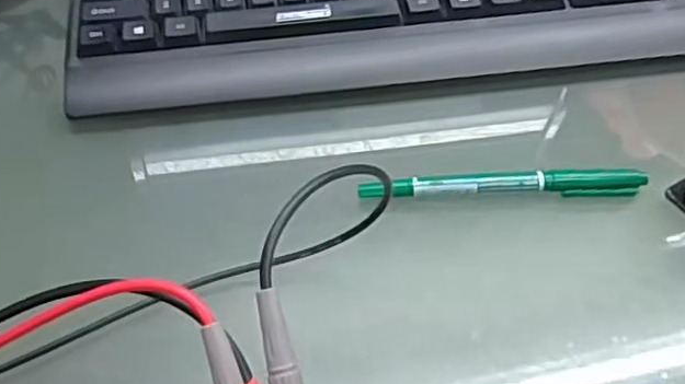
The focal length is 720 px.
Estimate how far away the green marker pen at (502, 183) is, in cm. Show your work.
Edge pixels: (357, 187), (646, 183)
True span parallel to the image plane ≈ 14.5 cm
Span in pixels = √((646 - 357)² + (187 - 183)²) = 289 px
Distance = focal length · true span / span in pixels = 720 · 14.5 / 289 = 36.1 cm
